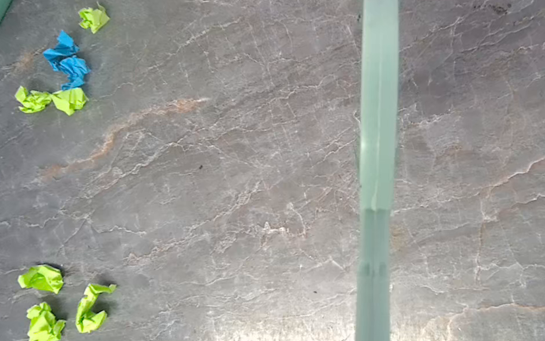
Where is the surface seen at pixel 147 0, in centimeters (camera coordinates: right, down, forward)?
(-10.4, -14.1, 37.4)

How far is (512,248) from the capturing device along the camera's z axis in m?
0.258

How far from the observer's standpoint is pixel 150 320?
373mm

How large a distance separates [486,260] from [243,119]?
221mm

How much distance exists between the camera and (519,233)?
256 millimetres

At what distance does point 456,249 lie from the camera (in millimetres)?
273

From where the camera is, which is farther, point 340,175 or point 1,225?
point 1,225

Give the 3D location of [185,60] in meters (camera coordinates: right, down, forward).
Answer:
(-0.070, -0.089, 0.360)

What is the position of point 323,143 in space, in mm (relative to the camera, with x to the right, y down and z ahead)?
(44, -21, 313)

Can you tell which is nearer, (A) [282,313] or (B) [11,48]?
(A) [282,313]

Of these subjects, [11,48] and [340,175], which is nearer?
[340,175]

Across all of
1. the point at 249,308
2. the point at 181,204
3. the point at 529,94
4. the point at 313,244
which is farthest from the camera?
the point at 181,204

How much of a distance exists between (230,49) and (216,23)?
0.98 inches

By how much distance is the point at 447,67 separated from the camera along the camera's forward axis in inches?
10.82

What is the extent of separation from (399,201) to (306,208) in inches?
2.99

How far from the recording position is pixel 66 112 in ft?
1.334

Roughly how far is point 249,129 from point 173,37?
4.06 inches

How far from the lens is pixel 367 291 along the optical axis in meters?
0.096

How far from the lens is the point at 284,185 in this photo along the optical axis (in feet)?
1.070

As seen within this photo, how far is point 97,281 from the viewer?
0.393 m

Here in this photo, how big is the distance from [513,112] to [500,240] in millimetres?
91

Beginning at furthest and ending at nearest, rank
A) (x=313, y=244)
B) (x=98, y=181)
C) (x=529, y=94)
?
1. (x=98, y=181)
2. (x=313, y=244)
3. (x=529, y=94)
